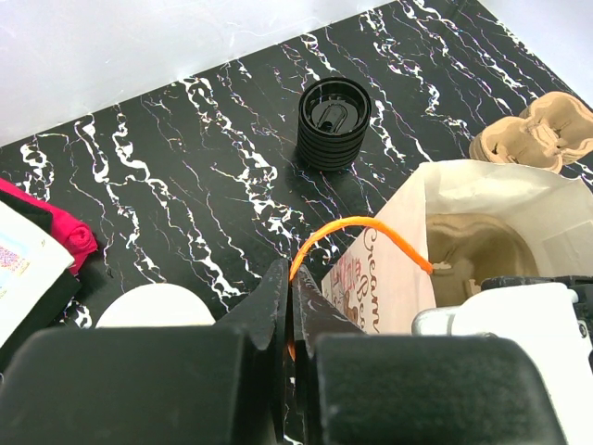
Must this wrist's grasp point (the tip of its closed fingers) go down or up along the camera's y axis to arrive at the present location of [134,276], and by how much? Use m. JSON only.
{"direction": "down", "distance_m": 0.041}

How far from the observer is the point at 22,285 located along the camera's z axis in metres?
0.35

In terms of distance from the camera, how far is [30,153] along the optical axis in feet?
1.53

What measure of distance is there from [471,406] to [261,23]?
2.012 feet

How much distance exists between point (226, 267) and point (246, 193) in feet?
0.34

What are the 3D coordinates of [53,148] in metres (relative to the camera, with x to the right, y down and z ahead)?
(-0.324, -0.102, 0.474)

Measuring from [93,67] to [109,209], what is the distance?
0.587 feet

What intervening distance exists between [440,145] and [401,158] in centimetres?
7.4

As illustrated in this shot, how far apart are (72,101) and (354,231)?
16.20 inches

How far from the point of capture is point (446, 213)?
0.26 metres

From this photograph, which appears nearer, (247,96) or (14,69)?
(14,69)

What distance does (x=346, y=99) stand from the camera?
467 mm

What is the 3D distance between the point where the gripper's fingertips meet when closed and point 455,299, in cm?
19.9

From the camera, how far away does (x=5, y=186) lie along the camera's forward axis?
0.42 m

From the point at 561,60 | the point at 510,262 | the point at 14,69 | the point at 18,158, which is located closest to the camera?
the point at 510,262

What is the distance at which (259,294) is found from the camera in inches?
4.17

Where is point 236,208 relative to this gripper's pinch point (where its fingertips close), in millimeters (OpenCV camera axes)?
(-79, -43, 328)

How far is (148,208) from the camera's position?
18.14 inches

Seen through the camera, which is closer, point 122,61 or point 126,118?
point 122,61

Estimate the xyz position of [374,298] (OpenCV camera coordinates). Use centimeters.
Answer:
(5.1, 4.9, 24.1)

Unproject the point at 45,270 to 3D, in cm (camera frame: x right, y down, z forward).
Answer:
(-25.7, 4.5, 36.4)

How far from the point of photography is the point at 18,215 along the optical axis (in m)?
0.37

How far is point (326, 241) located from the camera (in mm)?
476

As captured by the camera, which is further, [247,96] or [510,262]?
[247,96]

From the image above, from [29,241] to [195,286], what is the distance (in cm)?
17.4

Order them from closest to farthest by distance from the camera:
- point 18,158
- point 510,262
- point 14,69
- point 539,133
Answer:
point 510,262 < point 14,69 < point 18,158 < point 539,133

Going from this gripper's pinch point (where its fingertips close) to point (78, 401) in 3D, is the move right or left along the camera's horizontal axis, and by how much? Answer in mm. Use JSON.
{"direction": "left", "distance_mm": 16}
